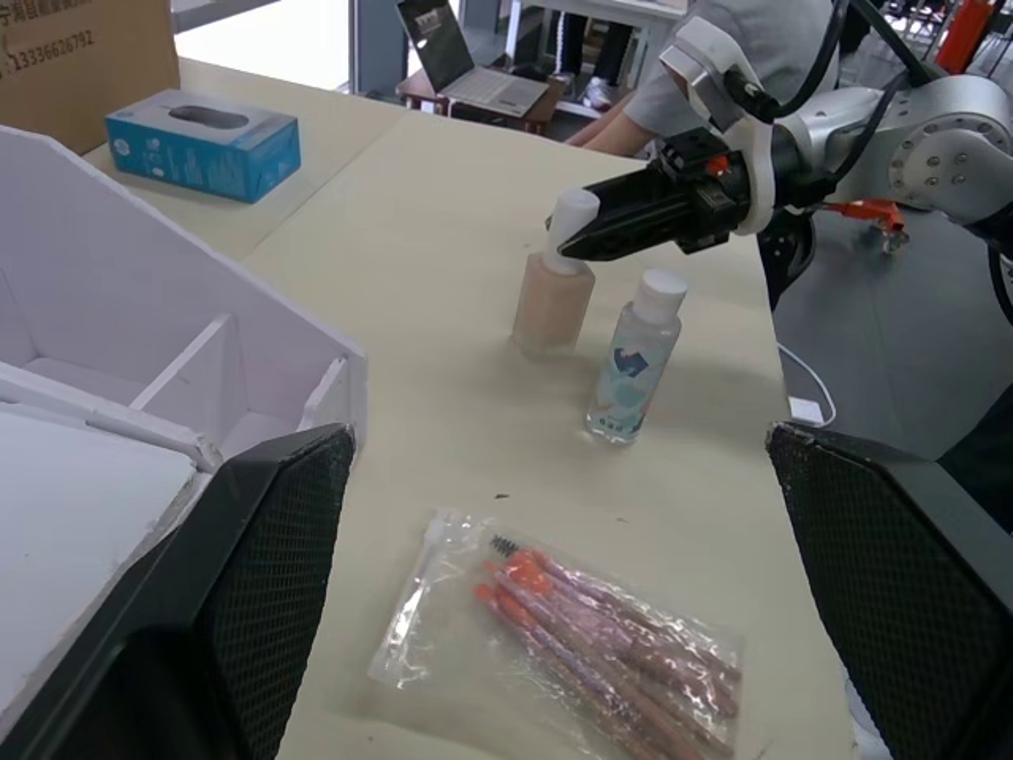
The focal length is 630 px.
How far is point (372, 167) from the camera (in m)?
0.593
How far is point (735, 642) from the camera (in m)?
0.268
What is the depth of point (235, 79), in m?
0.715
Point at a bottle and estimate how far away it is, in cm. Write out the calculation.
Pixel: (551, 285)
Endpoints: (542, 354), (579, 189)
Size in pixels = √((579 − 542)² + (354 − 189)²) = 169 px
Real size ≈ 10.7 cm
Distance = focal length × real size / size in pixels = 630 × 10.7 / 169 = 39.9 cm
